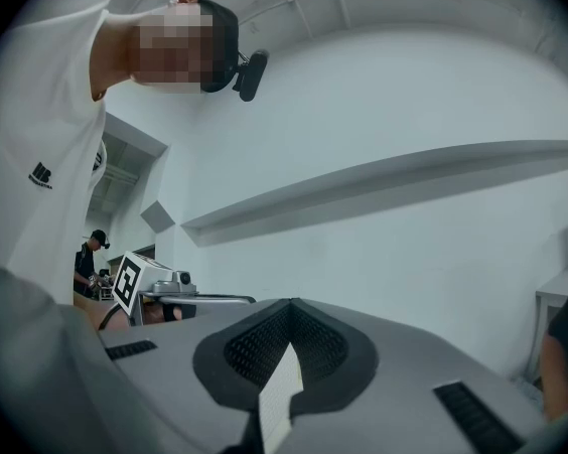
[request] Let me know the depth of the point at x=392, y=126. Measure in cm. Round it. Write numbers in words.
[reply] forty-six centimetres
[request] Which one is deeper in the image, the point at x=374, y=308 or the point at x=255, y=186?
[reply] the point at x=255, y=186
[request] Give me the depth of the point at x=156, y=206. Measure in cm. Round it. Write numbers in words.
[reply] eighty-eight centimetres
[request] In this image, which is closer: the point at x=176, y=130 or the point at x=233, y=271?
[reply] the point at x=233, y=271
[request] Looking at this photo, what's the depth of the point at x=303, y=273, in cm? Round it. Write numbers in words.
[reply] sixty-eight centimetres
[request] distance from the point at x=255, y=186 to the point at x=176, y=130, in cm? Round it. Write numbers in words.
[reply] one hundred sixteen centimetres
